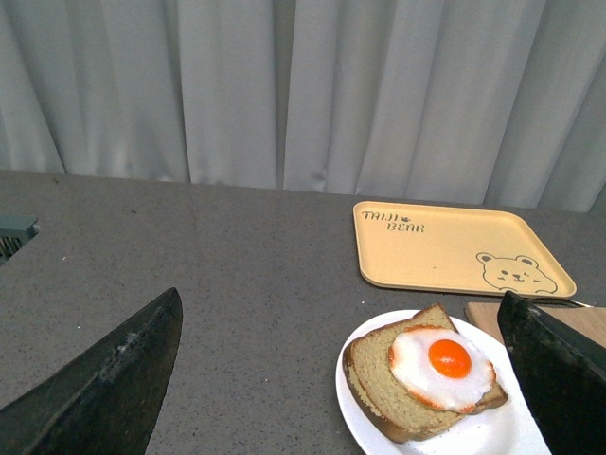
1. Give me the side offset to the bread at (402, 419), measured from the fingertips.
Looks like 73 millimetres right.
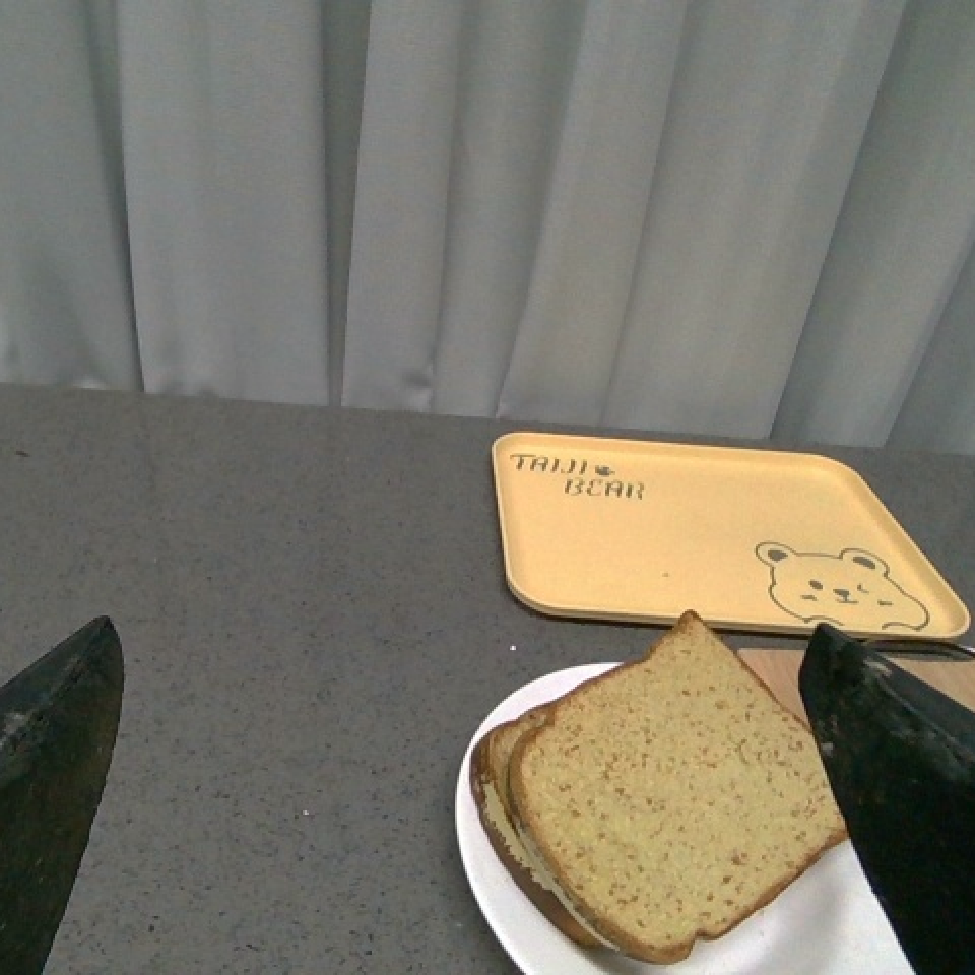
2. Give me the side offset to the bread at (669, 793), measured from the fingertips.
Looks like 108 millimetres right.
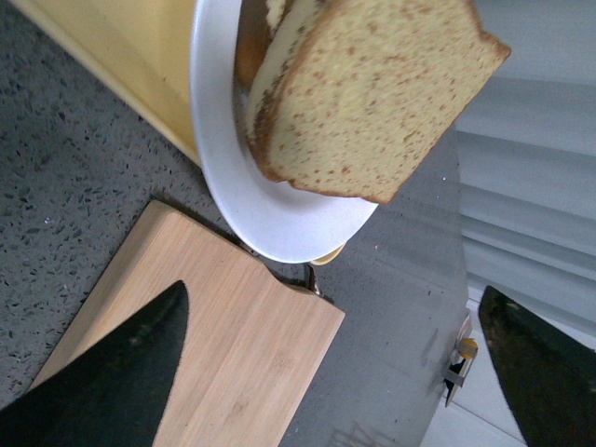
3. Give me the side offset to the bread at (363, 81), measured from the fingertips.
Looks like 16 millimetres right.
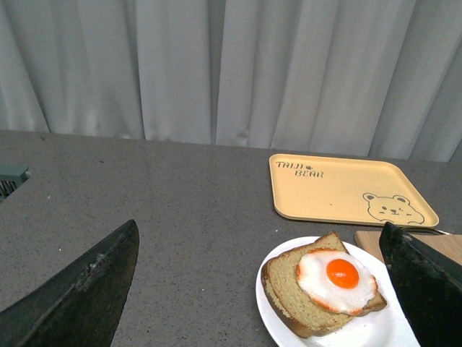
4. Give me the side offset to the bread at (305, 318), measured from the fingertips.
Looks like 72 millimetres right.
